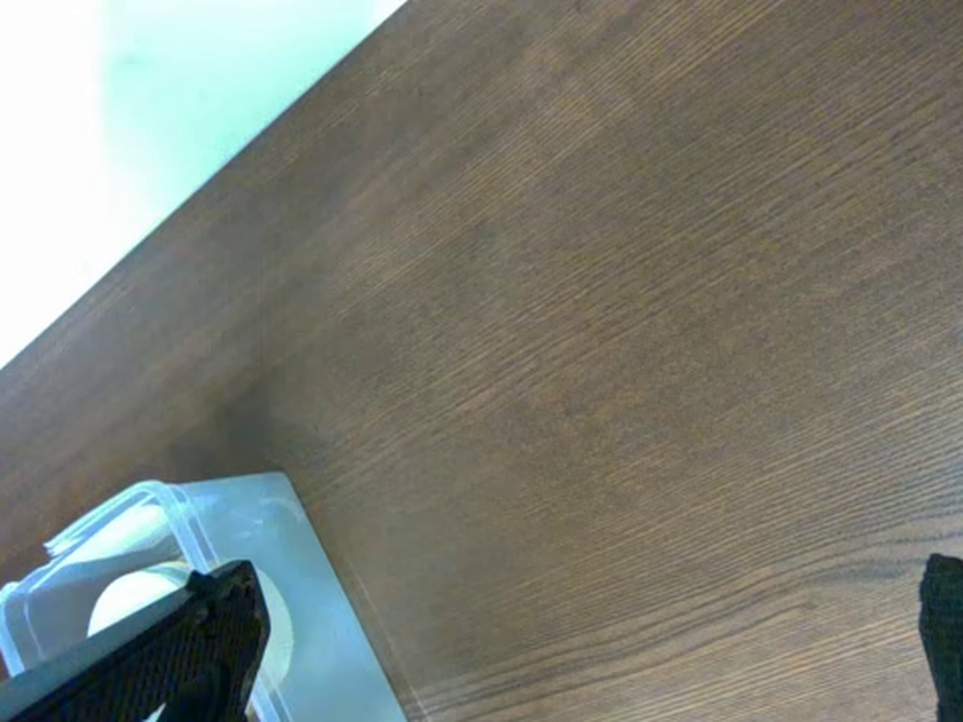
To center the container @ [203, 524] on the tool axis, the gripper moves 21.2 cm to the left and 16.5 cm down.
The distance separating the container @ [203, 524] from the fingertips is 34.6 cm.
